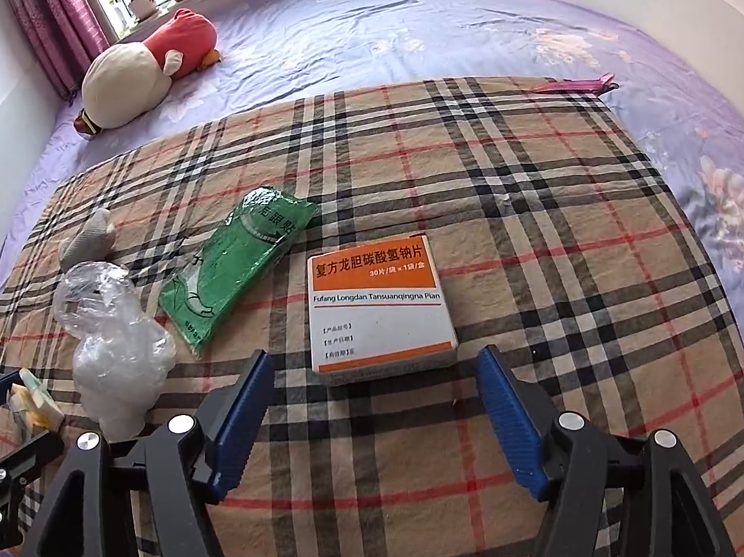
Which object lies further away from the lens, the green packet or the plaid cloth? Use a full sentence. Checking the green packet against the plaid cloth, the farther from the camera turns out to be the green packet.
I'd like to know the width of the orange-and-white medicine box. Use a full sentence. The breadth of the orange-and-white medicine box is about 4.9 cm.
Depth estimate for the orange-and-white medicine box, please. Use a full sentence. From where the picture was taken, the orange-and-white medicine box is about 12.1 cm away.
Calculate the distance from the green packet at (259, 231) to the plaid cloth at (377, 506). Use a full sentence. The actual distance between the green packet at (259, 231) and the plaid cloth at (377, 506) is close to 13.0 cm.
